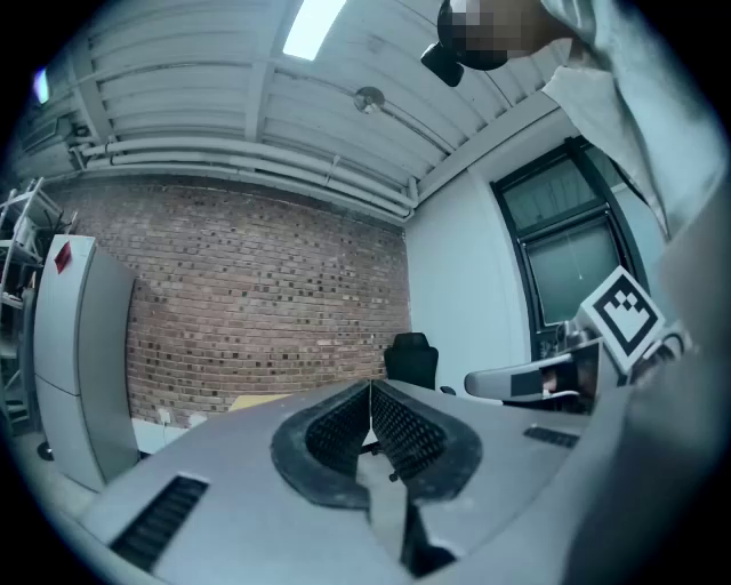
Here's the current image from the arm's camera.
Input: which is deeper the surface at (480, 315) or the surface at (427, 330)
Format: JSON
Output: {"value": "surface at (427, 330)"}
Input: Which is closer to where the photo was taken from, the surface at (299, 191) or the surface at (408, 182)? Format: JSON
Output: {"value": "surface at (299, 191)"}
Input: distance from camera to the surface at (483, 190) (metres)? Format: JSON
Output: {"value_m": 1.3}
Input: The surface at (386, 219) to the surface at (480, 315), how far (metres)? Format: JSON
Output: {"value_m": 1.6}
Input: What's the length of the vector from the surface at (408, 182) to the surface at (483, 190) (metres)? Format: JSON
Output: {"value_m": 0.9}
